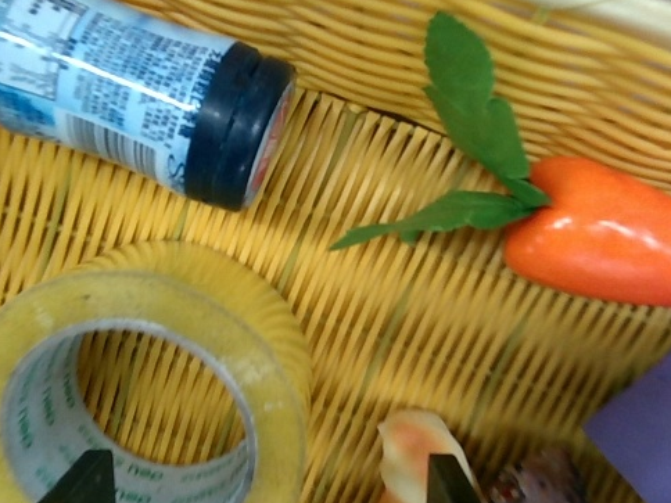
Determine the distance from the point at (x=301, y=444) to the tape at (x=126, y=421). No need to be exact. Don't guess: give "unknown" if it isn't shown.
0.09 m
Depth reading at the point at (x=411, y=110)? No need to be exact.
0.18 m
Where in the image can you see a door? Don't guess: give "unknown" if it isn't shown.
unknown
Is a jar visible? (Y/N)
Y
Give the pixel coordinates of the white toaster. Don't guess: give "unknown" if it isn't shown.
unknown
